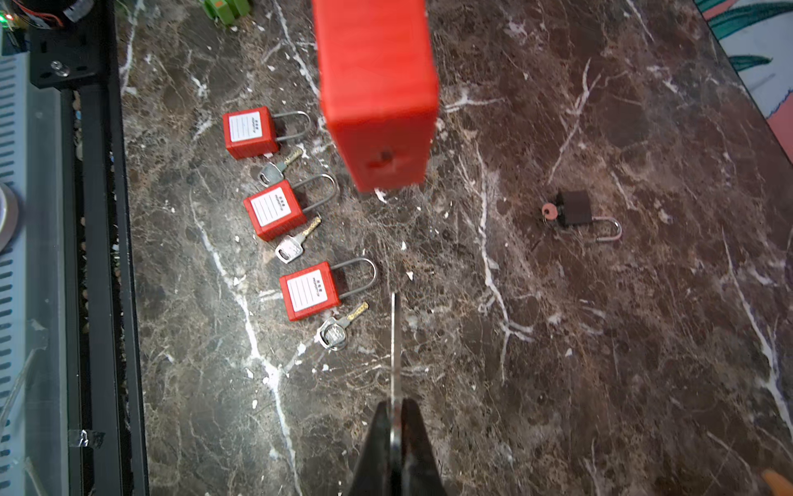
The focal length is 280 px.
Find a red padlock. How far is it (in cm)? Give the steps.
Location: (309, 292)
Edges: (322, 262), (337, 305)
Size in the image = sqrt((337 - 322)^2 + (305 - 262)^2) = 46 px
Real size: about 3.9 cm
Distance from the camera = focal length * real size / size in the image = 280 * 3.9 / 46 = 23.7 cm
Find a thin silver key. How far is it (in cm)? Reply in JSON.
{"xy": [271, 174], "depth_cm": 29.1}
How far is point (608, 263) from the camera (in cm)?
28.4
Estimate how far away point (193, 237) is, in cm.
27.6
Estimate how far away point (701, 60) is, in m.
0.341
